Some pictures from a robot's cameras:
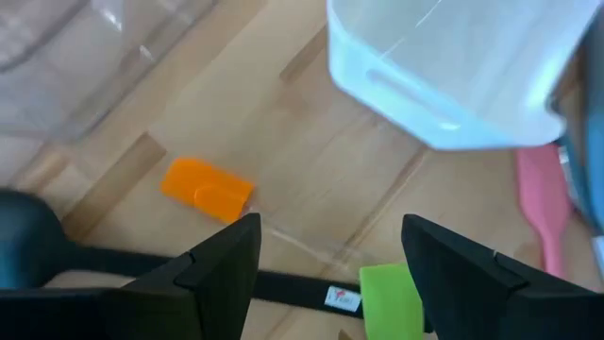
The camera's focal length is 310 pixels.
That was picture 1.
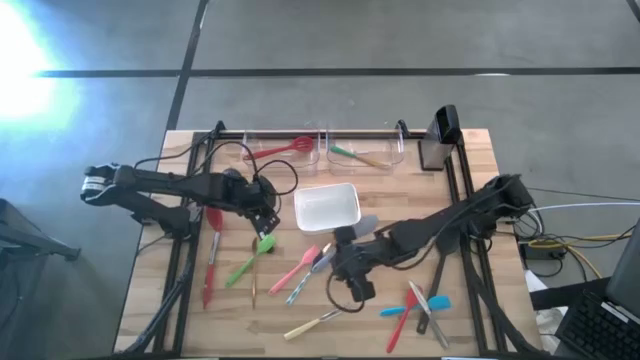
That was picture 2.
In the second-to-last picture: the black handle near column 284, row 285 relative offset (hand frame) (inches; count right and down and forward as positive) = [-1.0, 3.6, 3.0]
